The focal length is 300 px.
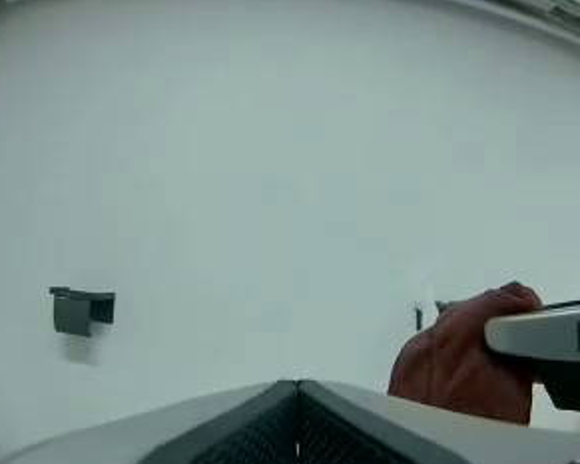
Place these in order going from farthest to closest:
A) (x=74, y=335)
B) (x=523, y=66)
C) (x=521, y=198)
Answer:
(x=523, y=66), (x=521, y=198), (x=74, y=335)

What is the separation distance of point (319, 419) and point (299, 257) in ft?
2.76

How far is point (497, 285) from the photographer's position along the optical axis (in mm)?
954

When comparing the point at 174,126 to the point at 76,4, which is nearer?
the point at 174,126

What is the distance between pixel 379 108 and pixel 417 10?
25.79 inches

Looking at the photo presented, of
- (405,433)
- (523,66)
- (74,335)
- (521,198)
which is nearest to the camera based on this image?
(405,433)

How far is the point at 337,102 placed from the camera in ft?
3.40

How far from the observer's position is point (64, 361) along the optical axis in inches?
32.33

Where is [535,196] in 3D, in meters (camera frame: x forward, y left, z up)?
(1.029, -1.005, 0.148)

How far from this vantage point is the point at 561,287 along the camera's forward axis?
96.4 cm

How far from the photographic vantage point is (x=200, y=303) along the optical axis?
88.9 centimetres

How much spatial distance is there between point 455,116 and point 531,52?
0.79 meters

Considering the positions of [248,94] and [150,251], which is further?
[248,94]

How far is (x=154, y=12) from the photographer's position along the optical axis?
1078 mm

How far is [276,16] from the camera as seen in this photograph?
1.10 metres

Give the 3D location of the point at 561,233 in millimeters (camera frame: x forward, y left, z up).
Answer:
(1006, -1133, -7)

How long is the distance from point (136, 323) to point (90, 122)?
75.6 centimetres

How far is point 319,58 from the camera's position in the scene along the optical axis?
1.07 meters

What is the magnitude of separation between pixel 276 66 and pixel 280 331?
3.097ft

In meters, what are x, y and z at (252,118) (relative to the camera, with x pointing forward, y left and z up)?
(1.005, 0.132, 0.396)

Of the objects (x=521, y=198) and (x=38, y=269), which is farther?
(x=521, y=198)

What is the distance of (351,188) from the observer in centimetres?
98.3

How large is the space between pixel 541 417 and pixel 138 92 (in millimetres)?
2001
